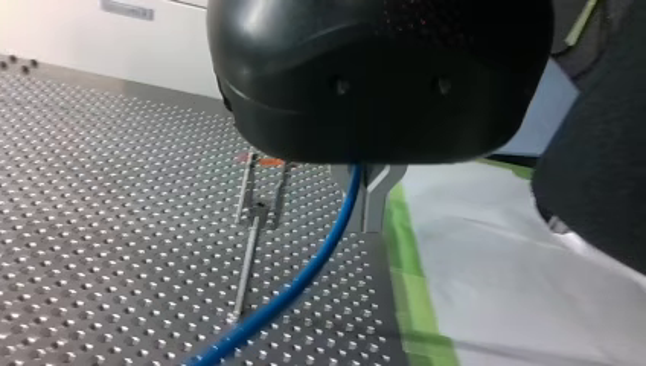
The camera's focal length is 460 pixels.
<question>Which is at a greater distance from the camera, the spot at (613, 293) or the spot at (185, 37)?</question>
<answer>The spot at (185, 37)</answer>
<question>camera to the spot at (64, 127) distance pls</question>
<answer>Approximately 23.1 in</answer>
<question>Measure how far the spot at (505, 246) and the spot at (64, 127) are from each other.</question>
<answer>Approximately 23.5 in</answer>
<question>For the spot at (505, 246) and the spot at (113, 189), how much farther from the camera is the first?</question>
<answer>Approximately 4.9 in</answer>
